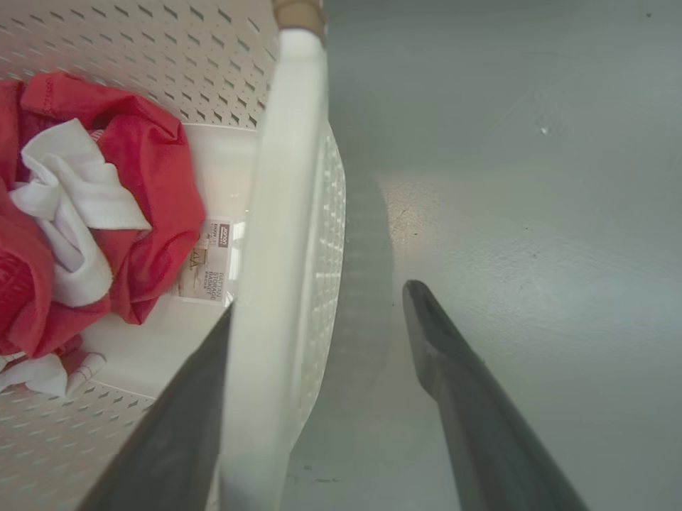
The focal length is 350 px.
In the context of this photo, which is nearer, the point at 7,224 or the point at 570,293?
the point at 7,224

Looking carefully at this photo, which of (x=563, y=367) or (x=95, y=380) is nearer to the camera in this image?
(x=563, y=367)

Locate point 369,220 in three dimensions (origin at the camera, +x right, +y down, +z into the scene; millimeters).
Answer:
(18, -22, 223)

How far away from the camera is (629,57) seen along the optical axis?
0.194 m

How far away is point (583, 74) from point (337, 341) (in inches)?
8.37

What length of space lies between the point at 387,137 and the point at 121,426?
0.239 metres

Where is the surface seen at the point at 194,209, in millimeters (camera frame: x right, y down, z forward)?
(-88, -27, 214)

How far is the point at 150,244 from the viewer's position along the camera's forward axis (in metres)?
0.197

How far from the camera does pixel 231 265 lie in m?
0.222

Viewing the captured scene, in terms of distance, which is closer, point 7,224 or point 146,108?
point 7,224

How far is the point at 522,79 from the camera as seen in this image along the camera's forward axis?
0.208m

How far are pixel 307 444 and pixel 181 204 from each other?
16.8 cm

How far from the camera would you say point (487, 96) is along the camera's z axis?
0.696ft

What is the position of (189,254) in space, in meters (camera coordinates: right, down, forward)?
(-0.096, 0.000, 0.223)

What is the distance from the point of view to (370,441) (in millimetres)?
206

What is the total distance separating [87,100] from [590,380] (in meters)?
0.314

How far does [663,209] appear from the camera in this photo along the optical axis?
182mm

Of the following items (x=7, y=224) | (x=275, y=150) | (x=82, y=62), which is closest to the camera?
(x=275, y=150)

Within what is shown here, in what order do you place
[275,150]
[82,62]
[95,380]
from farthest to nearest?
[95,380]
[82,62]
[275,150]

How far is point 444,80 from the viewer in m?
0.220

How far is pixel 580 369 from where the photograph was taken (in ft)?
0.602

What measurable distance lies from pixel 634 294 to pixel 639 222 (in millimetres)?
40

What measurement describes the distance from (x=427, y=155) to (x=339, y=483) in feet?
0.693
